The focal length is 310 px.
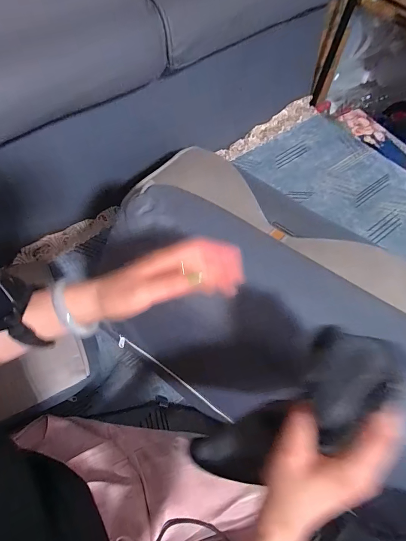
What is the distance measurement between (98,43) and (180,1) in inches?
8.07

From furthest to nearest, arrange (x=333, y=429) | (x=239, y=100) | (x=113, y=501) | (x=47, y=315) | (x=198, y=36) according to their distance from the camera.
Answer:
(x=239, y=100) → (x=198, y=36) → (x=113, y=501) → (x=47, y=315) → (x=333, y=429)

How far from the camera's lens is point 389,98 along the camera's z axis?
153.1 centimetres

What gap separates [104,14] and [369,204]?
73.5cm

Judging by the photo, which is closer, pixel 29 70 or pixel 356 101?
pixel 29 70

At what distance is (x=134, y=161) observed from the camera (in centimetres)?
87.5

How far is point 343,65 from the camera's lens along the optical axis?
142.9cm

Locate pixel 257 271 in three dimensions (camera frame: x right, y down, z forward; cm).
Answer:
(6.9, 0.7, 42.7)

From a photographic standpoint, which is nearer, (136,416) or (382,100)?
(136,416)

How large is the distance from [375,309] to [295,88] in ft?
2.918

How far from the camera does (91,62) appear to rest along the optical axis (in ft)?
1.835

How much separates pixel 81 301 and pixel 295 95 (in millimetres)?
1040

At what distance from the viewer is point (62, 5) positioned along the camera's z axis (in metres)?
0.544

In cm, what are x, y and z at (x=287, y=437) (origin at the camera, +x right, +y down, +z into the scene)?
(7.0, 14.5, 25.6)

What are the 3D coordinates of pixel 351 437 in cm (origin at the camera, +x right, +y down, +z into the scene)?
(11.3, 13.2, 23.7)

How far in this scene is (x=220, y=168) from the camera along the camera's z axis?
71.4cm

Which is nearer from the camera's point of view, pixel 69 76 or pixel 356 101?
pixel 69 76

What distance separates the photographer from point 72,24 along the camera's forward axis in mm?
545

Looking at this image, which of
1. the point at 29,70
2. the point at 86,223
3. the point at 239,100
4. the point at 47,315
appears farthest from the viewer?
the point at 239,100

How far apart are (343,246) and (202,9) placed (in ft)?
1.764

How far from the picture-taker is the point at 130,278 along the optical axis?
29.4 centimetres

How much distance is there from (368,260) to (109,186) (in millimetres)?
600

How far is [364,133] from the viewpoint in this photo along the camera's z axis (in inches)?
52.89
